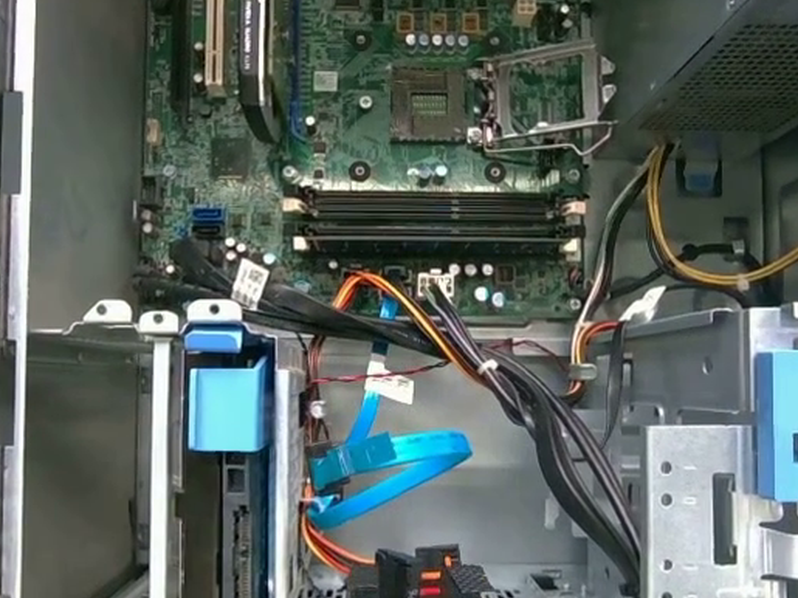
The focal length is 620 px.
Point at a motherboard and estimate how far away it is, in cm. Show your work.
Location: (385, 126)
Edges: (146, 134), (587, 153)
Apparent span = sqrt((587 - 146)^2 + (153 - 134)^2) = 441 px
True span: about 23.9 cm
Distance from the camera = focal length * true span / apparent span = 620 * 23.9 / 441 = 33.6 cm
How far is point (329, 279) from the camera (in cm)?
33.4
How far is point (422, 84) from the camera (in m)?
0.340
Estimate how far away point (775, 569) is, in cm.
18.8
